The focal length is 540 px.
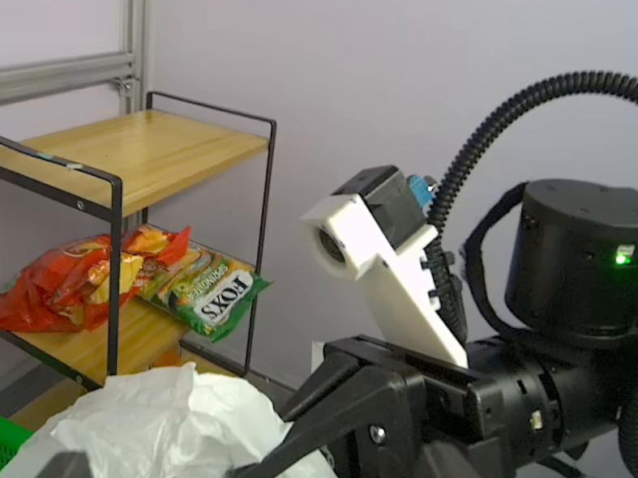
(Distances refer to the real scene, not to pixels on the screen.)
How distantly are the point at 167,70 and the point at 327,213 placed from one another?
0.681 m

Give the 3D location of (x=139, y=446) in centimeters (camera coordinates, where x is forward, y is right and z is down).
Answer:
(18.7, -6.2, 6.5)

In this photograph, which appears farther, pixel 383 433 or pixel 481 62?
pixel 481 62

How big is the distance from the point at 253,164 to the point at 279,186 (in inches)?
1.99

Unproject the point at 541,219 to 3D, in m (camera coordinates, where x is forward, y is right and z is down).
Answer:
(0.270, 0.100, -0.011)

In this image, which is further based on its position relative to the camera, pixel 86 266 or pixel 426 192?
pixel 86 266

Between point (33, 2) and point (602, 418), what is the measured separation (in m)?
0.692

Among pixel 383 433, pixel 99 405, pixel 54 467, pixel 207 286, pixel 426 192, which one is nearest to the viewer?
pixel 54 467

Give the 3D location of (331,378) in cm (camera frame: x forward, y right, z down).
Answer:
(26.0, 0.4, 5.8)

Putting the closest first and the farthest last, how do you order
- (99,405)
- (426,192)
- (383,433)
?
(99,405) → (383,433) → (426,192)

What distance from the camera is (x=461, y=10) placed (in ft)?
2.169

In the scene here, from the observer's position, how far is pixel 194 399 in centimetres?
19.7

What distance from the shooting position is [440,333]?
0.251m

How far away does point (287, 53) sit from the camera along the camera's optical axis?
2.453 ft

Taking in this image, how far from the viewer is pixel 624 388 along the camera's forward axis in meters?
0.293

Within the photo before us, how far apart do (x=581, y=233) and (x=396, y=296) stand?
8.5 cm

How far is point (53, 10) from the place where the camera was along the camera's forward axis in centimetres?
65.6

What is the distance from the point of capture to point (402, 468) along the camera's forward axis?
240 mm

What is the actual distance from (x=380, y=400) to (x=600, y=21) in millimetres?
555

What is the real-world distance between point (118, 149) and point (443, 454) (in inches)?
21.77

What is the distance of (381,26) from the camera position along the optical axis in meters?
0.696

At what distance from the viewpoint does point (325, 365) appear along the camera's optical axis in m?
0.271

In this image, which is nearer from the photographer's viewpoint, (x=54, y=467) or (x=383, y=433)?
(x=54, y=467)
